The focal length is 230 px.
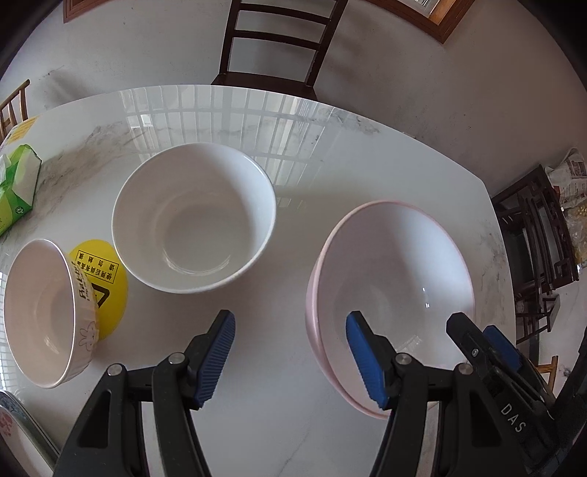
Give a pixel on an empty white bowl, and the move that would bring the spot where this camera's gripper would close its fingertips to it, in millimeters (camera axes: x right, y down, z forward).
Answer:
(194, 220), offset (-88, -65, 64)

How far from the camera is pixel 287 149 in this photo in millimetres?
252

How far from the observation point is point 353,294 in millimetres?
199

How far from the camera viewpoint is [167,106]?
9.34 inches

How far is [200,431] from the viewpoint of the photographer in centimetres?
13.3

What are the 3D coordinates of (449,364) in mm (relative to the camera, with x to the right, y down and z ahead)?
(138, 96, 140)

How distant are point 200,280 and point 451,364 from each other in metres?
0.226

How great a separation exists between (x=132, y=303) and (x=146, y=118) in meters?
0.247

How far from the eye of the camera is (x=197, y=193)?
184 mm

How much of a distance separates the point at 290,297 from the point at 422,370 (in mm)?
139

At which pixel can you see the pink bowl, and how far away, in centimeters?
(393, 286), 20.4 centimeters

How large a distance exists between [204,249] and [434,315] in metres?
0.219

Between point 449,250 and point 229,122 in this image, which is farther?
point 229,122

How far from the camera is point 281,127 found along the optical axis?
26.4cm

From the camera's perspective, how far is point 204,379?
0.067 meters

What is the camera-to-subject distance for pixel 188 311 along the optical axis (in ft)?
0.552

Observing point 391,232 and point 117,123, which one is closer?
point 391,232

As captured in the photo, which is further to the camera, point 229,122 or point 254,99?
point 254,99

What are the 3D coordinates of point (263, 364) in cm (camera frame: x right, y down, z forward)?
(-2.1, 9.2, 16.8)
